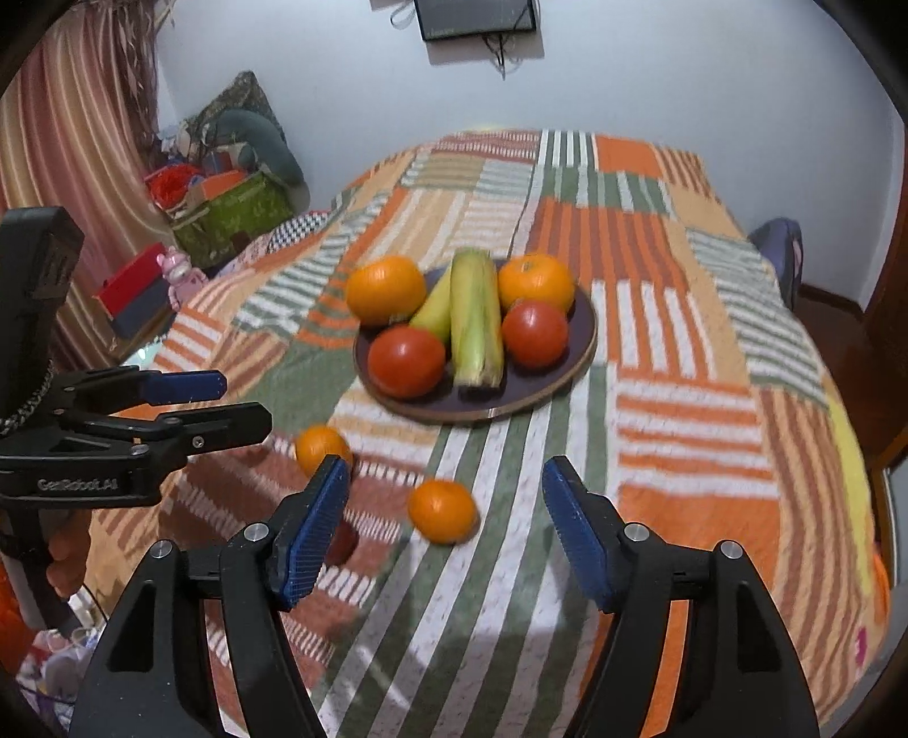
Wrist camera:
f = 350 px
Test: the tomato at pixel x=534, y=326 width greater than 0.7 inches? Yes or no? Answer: yes
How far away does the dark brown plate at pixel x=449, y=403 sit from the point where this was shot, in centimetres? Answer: 22.6 centimetres
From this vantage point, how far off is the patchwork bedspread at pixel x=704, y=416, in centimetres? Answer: 18.3 centimetres
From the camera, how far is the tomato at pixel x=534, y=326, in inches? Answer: 8.3 inches
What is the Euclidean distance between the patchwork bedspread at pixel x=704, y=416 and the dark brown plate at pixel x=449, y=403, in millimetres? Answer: 173 millimetres
